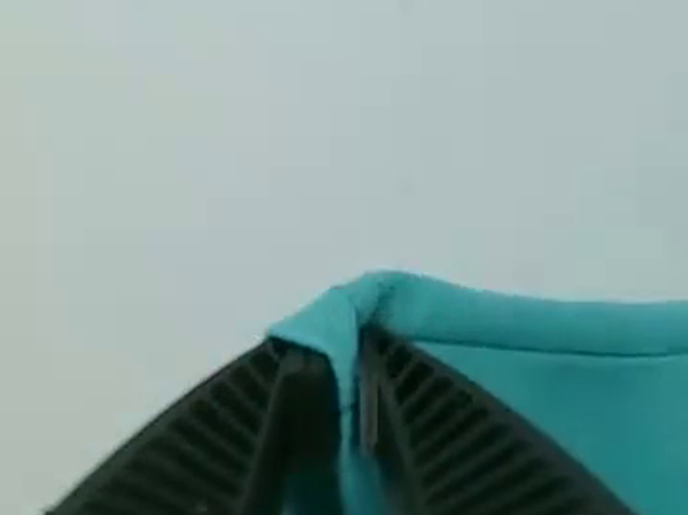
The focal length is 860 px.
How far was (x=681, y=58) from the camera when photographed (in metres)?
0.318

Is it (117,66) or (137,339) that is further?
(137,339)

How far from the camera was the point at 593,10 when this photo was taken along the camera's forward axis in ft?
1.028

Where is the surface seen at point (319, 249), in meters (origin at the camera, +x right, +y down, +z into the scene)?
(-0.010, -0.003, 0.349)

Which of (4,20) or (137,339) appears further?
(137,339)

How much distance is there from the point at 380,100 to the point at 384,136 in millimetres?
14

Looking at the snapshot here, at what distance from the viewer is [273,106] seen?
1.078ft

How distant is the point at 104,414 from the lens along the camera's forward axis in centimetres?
38.0

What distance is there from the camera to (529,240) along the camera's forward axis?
34.6 centimetres

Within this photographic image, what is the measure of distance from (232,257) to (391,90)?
93mm

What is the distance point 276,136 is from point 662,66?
149 millimetres

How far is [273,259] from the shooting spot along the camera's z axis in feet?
1.151

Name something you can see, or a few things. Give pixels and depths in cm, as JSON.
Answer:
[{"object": "pale wall", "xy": [259, 25], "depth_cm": 31.9}]

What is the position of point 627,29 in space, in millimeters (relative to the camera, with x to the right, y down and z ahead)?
(106, -85, 315)

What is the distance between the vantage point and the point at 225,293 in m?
0.358

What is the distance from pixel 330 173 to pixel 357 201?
1.6cm

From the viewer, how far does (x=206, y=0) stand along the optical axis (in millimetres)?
317
